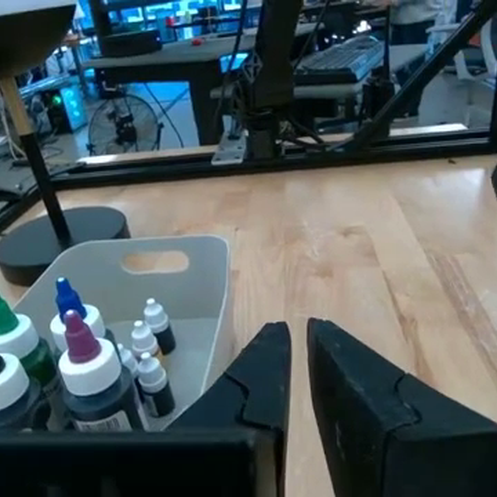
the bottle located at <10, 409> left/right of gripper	left
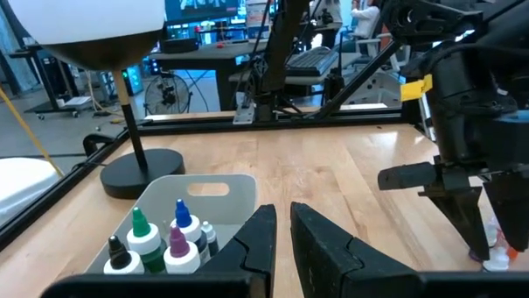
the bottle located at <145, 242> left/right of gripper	left
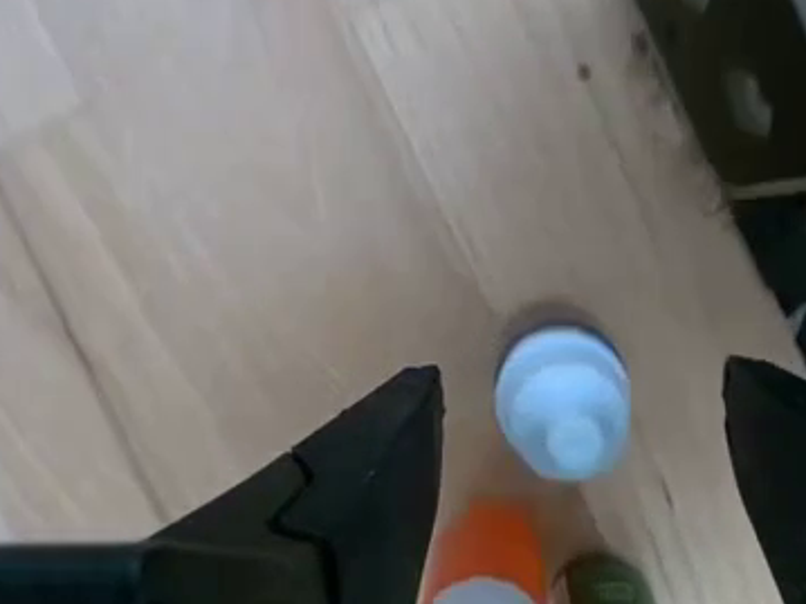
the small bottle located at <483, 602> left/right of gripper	left
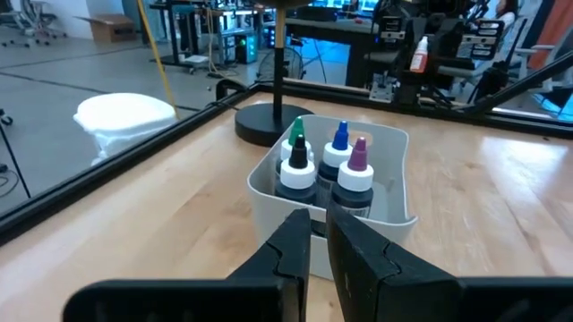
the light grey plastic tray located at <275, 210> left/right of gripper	left
